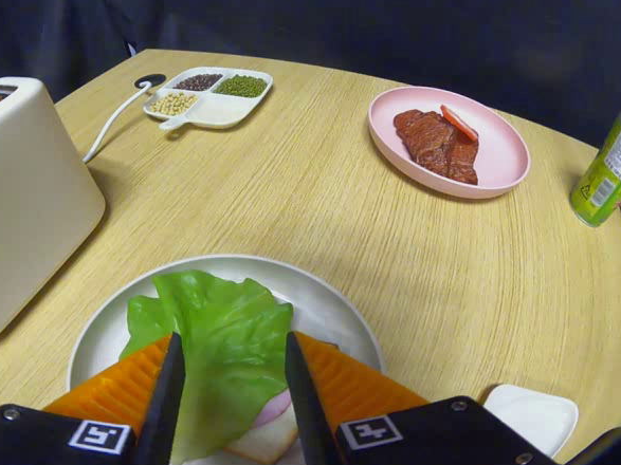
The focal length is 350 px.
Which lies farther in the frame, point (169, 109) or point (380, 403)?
point (169, 109)

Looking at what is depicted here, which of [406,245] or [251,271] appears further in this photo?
[406,245]

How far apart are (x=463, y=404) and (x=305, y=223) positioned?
0.798ft

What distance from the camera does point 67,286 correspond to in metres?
0.24

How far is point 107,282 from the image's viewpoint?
252 mm

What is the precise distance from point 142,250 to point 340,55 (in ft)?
1.89

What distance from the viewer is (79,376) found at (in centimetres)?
17.1

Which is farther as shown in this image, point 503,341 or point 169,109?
point 169,109

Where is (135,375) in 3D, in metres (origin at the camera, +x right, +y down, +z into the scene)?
(-0.057, 0.060, 0.101)

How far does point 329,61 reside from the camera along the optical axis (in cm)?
63.0

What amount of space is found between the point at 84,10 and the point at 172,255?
90.0 cm

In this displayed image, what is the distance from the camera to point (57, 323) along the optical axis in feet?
0.72

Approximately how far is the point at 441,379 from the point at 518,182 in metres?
0.23

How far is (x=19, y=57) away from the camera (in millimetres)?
544

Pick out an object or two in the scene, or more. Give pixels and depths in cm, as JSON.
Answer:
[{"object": "bread", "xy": [271, 439], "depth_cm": 17.3}, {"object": "white plate", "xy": [334, 312], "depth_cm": 23.0}, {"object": "leafy greens", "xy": [223, 349], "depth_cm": 19.3}]

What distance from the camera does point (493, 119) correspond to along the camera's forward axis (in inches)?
15.66

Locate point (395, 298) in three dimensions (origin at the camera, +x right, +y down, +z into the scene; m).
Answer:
(0.068, 0.060, 0.265)

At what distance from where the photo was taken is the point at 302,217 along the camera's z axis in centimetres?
31.4
